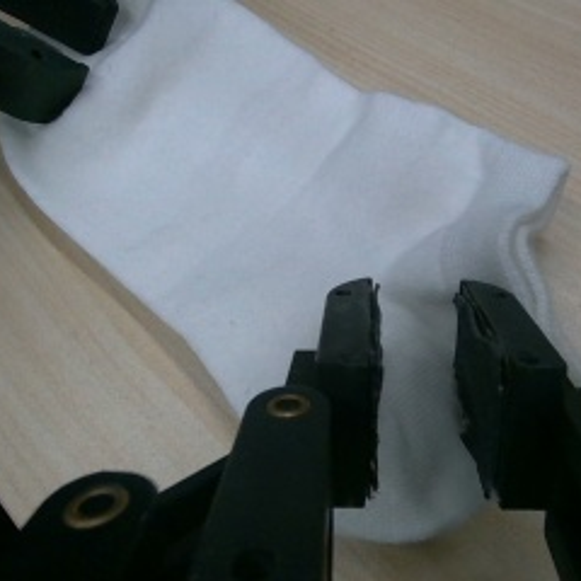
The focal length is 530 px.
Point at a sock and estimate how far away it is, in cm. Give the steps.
Location: (257, 206)
Endpoints: (195, 353), (451, 116)
Span in pixels = sqrt((451 - 195)^2 + (353 - 116)^2) = 349 px
True span ≈ 7.5 cm
Depth = focal length * true span / span in pixels = 530 * 7.5 / 349 = 11.4 cm
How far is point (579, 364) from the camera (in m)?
0.11
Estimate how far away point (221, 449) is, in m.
0.12
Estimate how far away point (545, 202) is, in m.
0.10
